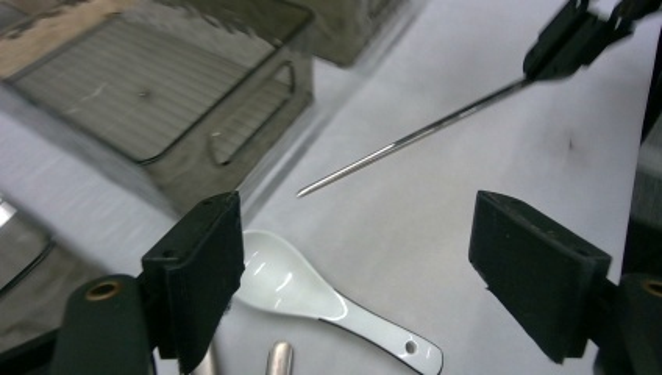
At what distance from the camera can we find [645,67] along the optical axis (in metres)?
0.313

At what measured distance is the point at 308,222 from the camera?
0.228 m

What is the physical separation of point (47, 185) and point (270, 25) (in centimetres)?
20.1

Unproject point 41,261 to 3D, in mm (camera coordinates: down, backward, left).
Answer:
(30, -135, 117)

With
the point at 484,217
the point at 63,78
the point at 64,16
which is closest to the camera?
the point at 484,217

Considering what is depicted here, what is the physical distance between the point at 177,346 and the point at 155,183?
127 mm

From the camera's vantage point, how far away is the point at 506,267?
3.31 inches

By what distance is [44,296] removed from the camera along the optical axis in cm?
14.4

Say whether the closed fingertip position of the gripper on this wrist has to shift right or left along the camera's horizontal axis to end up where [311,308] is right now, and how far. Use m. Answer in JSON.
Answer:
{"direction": "left", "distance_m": 0.021}

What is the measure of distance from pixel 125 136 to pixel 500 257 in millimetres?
279

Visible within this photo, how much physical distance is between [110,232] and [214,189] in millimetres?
78

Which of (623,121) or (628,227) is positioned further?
(623,121)

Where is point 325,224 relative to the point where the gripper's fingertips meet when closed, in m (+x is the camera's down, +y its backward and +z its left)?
(0.017, -0.114, 0.013)

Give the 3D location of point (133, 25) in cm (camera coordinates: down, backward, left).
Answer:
(-16.7, -34.6, 20.3)

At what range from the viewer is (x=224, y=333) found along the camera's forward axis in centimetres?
19.1

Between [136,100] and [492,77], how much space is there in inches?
12.37

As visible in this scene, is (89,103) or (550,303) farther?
(89,103)

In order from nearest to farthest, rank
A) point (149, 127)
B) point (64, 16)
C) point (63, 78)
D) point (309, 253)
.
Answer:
point (309, 253) < point (149, 127) < point (63, 78) < point (64, 16)

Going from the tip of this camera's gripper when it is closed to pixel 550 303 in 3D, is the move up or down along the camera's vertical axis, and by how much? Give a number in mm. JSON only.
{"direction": "down", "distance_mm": 17}

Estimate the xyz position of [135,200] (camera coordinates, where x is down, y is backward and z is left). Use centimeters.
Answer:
(0.9, -23.7, 13.8)

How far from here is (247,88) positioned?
19.6cm

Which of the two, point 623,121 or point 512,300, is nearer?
point 512,300

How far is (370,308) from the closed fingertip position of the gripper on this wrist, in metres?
0.107

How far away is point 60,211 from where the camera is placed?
23.2cm

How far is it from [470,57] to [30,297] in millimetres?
358

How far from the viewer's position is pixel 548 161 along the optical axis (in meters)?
0.256

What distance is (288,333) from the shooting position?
0.192 metres
